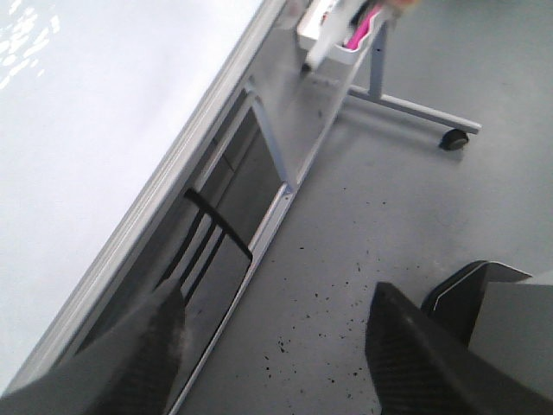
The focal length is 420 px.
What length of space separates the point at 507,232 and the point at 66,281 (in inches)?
41.14

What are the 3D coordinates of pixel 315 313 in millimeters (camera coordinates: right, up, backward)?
(96, -304, -1053)

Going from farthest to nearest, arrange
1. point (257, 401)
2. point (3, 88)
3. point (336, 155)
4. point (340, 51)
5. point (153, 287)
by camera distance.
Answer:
point (336, 155), point (257, 401), point (340, 51), point (153, 287), point (3, 88)

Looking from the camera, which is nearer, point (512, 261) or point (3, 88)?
point (3, 88)

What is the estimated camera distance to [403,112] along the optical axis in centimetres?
122.8

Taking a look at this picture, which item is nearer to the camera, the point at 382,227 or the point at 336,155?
the point at 382,227

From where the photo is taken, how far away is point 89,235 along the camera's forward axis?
299 millimetres

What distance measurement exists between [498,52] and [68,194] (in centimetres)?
130.9

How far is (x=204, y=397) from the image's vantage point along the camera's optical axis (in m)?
1.010

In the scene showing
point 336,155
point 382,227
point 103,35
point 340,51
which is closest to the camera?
point 103,35

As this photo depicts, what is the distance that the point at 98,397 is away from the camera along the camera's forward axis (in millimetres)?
62

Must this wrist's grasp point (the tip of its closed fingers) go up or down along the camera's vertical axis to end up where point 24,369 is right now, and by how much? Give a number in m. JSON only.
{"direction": "down", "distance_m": 0.084}

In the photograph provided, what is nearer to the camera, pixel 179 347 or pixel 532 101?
pixel 179 347

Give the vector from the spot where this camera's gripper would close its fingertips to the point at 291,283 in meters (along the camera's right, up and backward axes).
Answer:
(0.038, -0.205, -0.974)

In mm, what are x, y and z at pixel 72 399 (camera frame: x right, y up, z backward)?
(-29, -30, -61)

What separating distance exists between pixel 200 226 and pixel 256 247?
23.9 cm

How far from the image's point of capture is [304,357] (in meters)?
1.017

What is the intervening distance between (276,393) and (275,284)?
25.1cm

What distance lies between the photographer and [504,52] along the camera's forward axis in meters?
1.252

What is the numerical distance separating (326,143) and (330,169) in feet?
0.277

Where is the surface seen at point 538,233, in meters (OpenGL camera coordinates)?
(0.635, -0.106, -1.044)

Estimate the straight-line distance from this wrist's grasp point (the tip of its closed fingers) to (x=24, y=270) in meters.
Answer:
0.227

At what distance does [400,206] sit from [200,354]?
2.238 ft

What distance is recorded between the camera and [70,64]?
0.280 m

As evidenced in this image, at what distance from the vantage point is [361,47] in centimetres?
52.9

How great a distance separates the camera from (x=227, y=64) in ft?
1.170

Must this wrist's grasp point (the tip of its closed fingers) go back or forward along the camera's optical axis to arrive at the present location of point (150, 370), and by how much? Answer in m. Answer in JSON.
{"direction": "back", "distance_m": 0.029}
